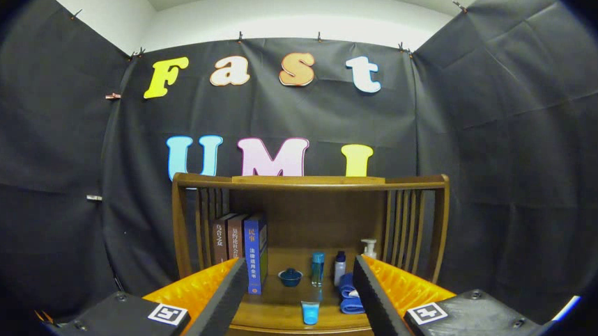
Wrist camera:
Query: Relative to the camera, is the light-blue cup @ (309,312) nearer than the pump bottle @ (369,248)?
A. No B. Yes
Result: B. Yes
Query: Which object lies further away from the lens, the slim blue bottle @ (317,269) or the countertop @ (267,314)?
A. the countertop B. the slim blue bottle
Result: B. the slim blue bottle
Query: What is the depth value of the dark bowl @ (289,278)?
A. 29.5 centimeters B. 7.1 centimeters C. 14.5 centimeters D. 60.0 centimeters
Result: D. 60.0 centimeters
